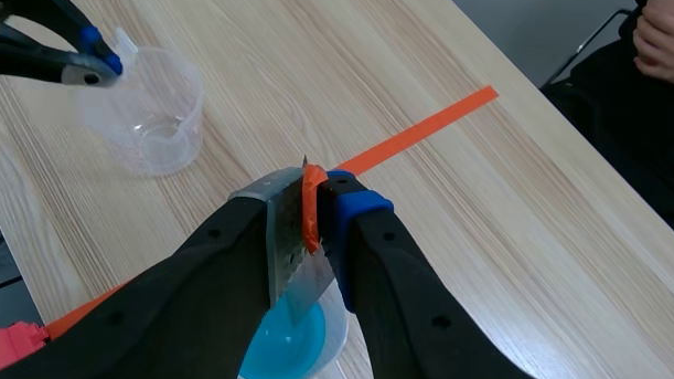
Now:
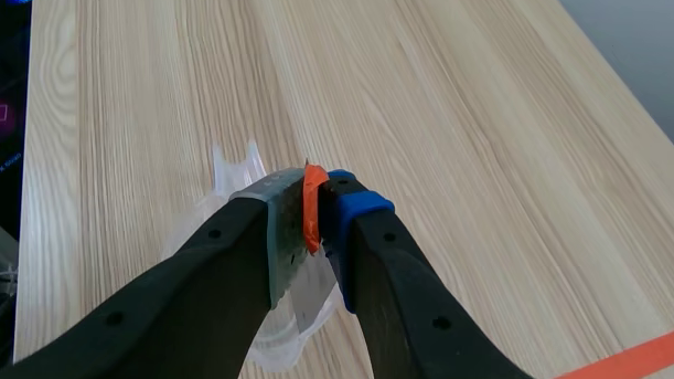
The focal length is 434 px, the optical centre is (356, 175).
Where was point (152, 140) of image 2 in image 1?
hidden
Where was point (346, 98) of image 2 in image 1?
[191, 3]
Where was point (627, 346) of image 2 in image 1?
[416, 122]
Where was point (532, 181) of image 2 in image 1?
[342, 35]
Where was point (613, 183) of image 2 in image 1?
[402, 26]
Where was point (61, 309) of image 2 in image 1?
[17, 181]
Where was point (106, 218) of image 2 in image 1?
[27, 120]
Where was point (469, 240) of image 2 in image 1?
[302, 80]
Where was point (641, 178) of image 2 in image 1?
[422, 19]
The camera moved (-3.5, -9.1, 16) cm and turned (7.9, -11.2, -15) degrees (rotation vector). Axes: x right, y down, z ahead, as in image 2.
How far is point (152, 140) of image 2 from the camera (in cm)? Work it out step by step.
Match in image 1: hidden, so can't triangulate
Estimated depth ≈ 34.3 cm
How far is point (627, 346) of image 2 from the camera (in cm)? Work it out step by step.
Match in image 1: (416, 122)
Lens distortion: small
With the camera's turn undone = (416, 122) rotated by (-7.9, 11.2, 15) degrees = (509, 210)
Parallax in y = 210 - 346 = -136 px
Pixels from centre = 210 - 175 = 35 px
Depth = (focal length · move down - pixels from centre · move ahead) / parallax = (434 · (-9.1) - 35 · 16) / (-136) = (-3949.4 - 560) / (-136) = -4509.4 / (-136) = 33.2 cm
